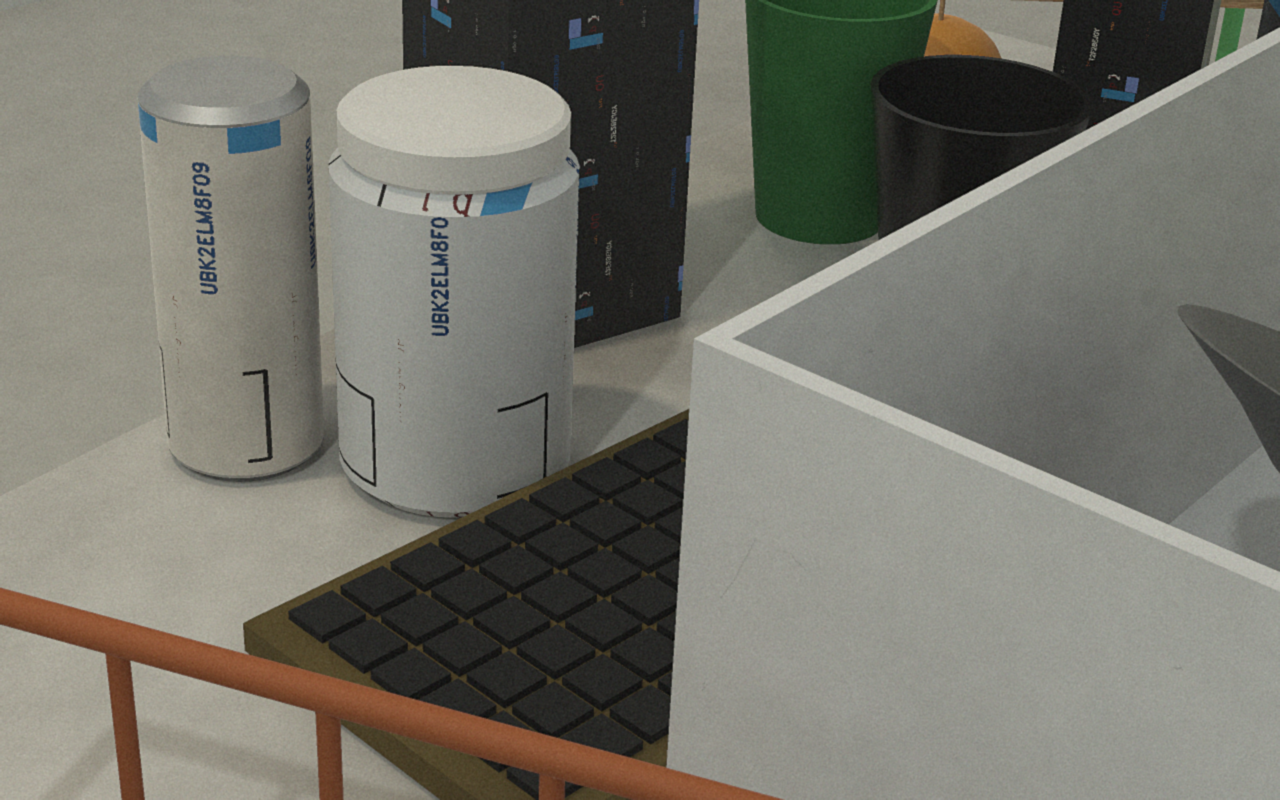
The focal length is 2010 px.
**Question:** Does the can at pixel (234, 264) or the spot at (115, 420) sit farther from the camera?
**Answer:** spot at (115, 420)

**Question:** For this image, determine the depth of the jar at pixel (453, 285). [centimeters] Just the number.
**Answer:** 61.3

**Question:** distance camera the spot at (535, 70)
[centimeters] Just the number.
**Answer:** 69.8

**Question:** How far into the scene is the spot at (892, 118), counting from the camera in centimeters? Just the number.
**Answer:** 76.0

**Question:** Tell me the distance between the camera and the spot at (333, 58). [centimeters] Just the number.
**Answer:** 272.7

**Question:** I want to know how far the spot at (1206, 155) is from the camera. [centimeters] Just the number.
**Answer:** 58.2

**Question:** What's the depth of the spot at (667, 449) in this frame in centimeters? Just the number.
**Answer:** 67.3

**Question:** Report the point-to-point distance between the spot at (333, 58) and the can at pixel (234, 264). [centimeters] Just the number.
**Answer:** 215.8

